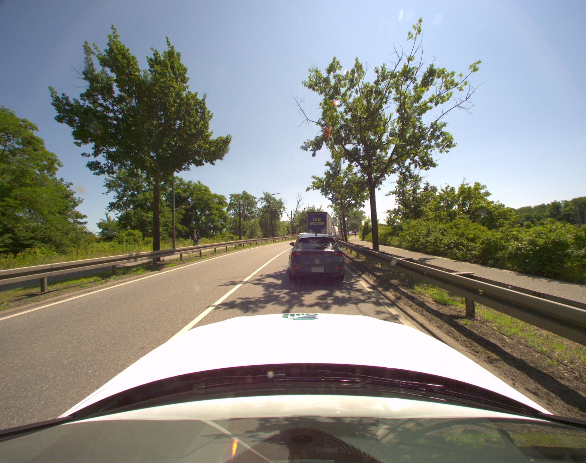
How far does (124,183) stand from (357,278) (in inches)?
1213

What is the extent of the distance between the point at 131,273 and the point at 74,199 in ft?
73.8

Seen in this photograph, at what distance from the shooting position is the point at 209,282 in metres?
6.66

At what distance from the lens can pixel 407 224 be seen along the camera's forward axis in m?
17.2

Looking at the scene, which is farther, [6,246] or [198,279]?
[6,246]

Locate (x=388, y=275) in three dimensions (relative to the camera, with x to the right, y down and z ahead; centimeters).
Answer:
(284, 137, 678)

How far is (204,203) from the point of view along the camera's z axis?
1498 inches

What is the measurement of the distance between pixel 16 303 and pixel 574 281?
1235cm

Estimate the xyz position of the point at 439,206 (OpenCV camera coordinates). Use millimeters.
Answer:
(8874, -1489, 13655)

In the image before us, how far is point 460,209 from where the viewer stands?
13009mm

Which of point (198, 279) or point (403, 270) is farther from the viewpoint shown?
point (198, 279)

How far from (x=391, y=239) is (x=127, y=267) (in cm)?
1670

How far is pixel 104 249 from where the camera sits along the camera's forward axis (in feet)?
61.4

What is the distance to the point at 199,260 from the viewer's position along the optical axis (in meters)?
11.7

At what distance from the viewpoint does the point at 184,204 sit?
3657cm

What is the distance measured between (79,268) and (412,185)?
22.4 m

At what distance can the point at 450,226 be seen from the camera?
435 inches

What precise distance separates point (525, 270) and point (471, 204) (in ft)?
31.0

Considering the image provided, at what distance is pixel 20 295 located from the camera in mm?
5318

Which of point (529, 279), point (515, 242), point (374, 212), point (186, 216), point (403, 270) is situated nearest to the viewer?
point (403, 270)

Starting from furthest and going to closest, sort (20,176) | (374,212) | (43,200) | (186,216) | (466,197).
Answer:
(186,216), (43,200), (20,176), (466,197), (374,212)

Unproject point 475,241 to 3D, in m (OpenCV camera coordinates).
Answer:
(7.48, 0.45, 9.18)

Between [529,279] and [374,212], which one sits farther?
[374,212]
